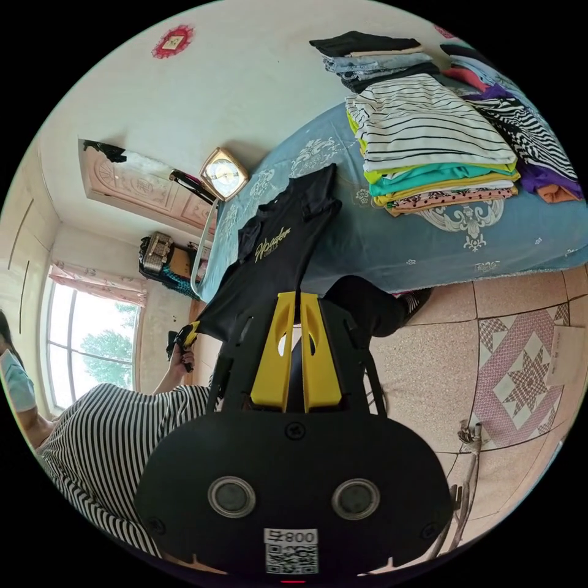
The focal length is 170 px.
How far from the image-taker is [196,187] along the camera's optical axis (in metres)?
1.310

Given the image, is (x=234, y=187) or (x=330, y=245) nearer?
(x=330, y=245)

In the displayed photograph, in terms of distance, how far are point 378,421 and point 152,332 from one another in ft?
12.145

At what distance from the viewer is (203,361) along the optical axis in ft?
8.656

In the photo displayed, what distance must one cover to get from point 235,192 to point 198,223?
1252 millimetres

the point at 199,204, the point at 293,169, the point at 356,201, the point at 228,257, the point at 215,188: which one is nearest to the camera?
the point at 356,201

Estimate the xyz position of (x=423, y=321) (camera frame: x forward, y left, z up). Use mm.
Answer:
(759, -665, -114)

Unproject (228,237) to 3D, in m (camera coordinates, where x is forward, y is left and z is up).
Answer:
(1.101, 0.476, 0.427)

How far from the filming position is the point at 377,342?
0.909 metres

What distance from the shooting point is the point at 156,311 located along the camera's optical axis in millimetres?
2589

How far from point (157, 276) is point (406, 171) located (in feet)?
10.320

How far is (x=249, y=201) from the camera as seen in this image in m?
1.015

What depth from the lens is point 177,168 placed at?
3.583 ft

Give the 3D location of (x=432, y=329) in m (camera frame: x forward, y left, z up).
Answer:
(0.715, -0.697, -0.153)

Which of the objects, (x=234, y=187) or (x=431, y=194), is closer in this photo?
(x=431, y=194)

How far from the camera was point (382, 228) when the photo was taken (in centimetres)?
37.3

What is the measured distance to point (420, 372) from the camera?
0.711 meters

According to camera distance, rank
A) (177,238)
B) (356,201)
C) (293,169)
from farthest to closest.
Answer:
(177,238), (293,169), (356,201)

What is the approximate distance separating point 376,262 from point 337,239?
0.423ft

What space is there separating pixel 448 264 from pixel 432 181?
0.227 metres

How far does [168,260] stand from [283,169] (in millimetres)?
2362

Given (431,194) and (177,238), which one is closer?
(431,194)

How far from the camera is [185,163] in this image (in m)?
1.046
